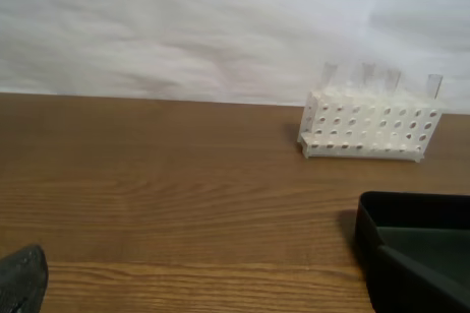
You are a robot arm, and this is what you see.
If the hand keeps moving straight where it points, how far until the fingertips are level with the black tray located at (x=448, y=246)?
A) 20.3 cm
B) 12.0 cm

A

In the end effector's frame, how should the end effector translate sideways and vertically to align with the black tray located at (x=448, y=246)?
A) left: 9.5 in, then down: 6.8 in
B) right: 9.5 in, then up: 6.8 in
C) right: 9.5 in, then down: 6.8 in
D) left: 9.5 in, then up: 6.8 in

C

